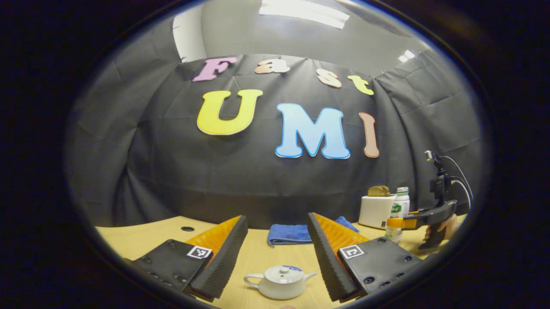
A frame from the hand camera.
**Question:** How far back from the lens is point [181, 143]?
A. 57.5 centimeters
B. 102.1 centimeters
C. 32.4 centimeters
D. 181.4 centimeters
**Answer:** A

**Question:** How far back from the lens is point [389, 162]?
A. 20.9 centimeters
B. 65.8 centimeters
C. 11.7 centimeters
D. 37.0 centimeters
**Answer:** B

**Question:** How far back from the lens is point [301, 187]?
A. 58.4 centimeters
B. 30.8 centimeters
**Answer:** A

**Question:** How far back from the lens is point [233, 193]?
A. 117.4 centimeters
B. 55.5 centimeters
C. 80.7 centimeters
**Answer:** B

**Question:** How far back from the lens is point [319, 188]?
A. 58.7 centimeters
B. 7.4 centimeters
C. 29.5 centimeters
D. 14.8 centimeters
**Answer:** A

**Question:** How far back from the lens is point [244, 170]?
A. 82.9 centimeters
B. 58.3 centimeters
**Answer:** B

